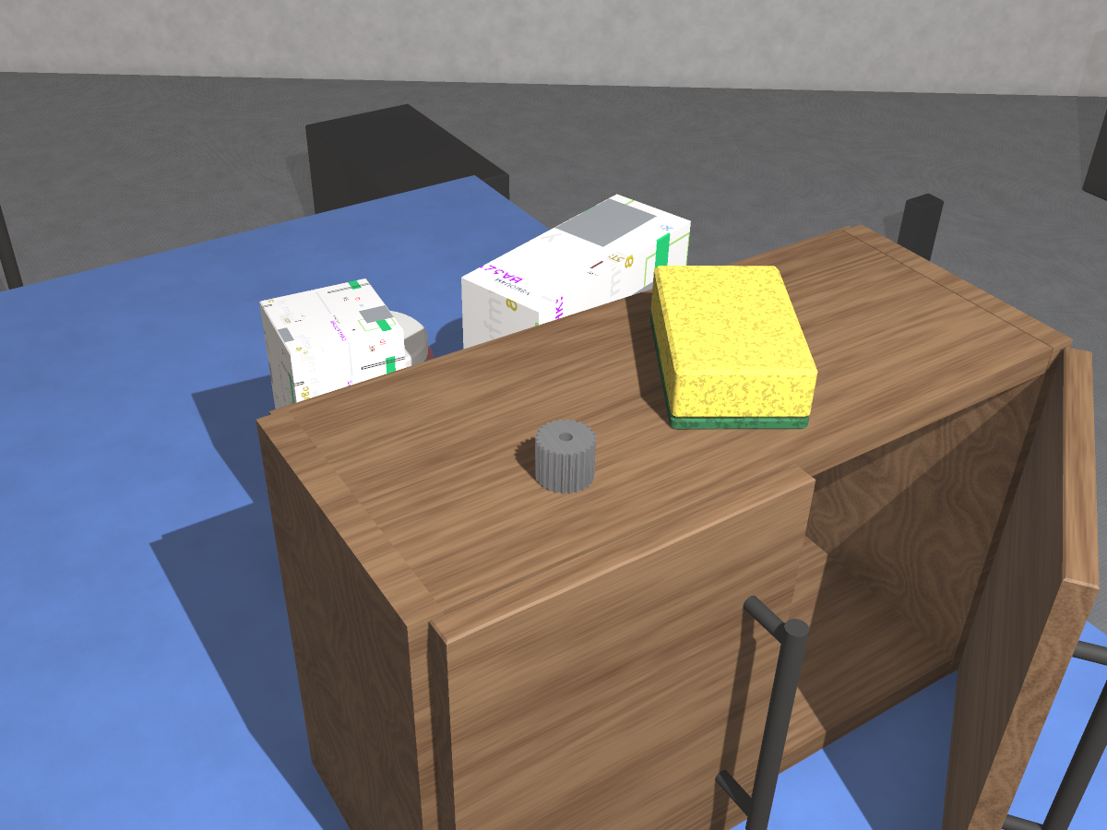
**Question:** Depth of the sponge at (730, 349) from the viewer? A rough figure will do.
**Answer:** 539 millimeters

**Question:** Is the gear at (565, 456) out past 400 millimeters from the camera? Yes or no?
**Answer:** yes

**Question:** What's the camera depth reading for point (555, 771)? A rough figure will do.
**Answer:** 521 millimeters

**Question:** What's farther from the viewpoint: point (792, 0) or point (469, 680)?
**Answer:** point (792, 0)

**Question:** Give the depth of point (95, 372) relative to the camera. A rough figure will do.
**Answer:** 1017 millimeters

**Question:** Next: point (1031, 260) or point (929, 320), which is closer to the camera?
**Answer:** point (929, 320)

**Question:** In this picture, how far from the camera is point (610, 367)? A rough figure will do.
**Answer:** 584 millimeters

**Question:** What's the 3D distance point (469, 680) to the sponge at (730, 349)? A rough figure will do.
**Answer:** 196 millimeters

